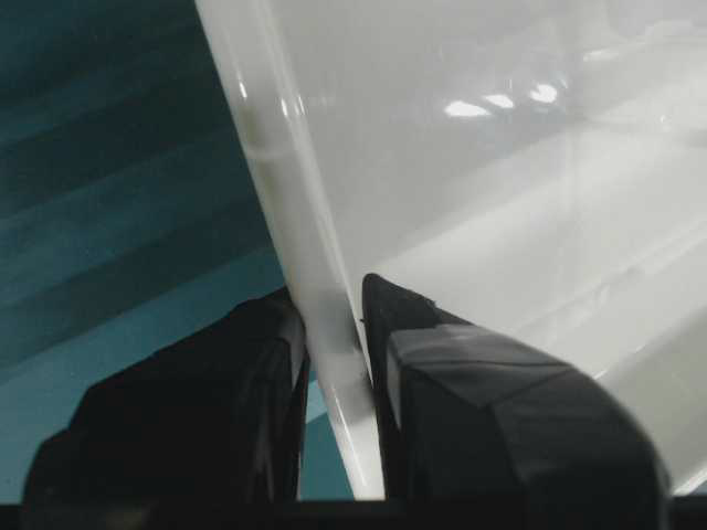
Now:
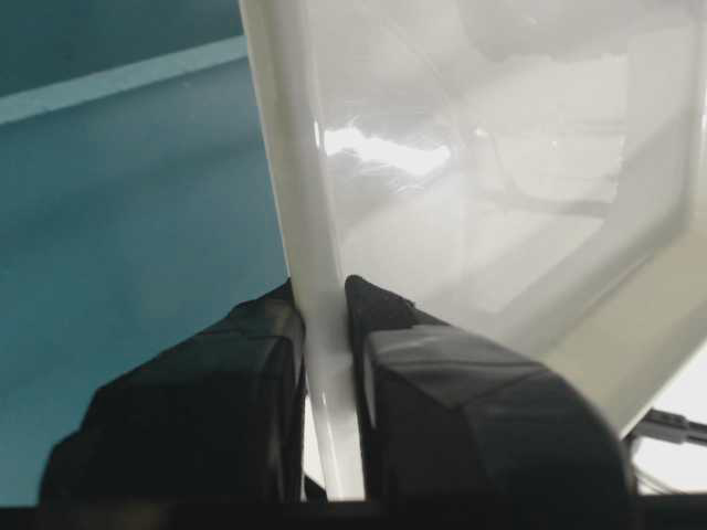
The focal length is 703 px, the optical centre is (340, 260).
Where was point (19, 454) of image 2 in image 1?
out of view
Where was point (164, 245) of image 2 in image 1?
out of view
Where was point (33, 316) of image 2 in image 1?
out of view
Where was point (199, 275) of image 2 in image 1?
out of view
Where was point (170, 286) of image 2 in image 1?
out of view
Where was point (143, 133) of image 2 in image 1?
out of view
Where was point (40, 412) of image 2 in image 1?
out of view
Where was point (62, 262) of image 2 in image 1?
out of view
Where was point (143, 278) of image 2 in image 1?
out of view
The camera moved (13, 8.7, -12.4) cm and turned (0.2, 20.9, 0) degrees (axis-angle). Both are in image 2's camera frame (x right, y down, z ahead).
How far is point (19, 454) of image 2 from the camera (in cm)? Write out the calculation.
Same point in image 1: out of view, so can't triangulate
Depth ≈ 34.7 cm
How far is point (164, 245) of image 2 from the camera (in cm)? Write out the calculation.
Same point in image 1: out of view, so can't triangulate
Depth ≈ 36.6 cm
